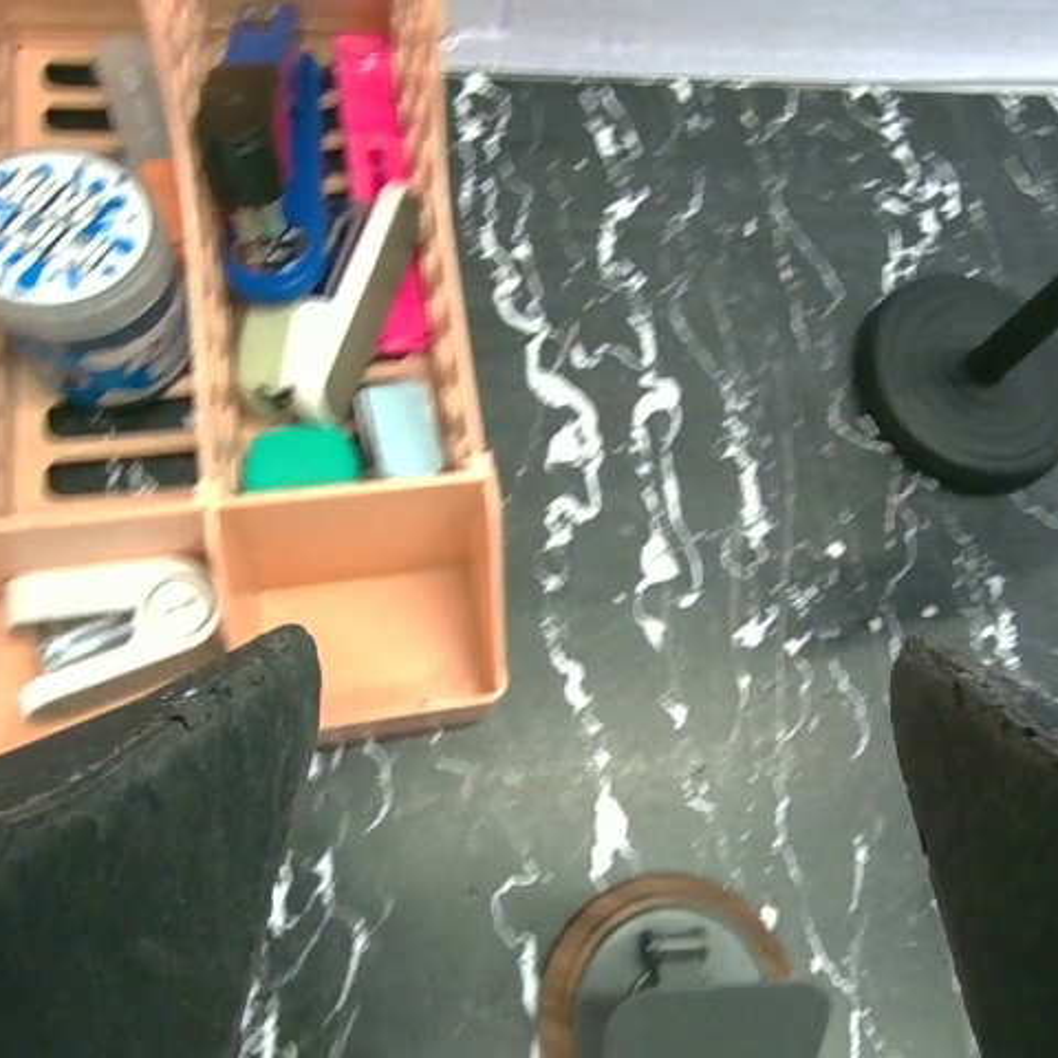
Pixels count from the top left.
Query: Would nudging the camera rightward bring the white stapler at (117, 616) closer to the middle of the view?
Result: no
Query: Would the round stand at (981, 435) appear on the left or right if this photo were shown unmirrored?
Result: right
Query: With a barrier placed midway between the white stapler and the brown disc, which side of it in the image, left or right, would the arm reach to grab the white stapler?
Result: left
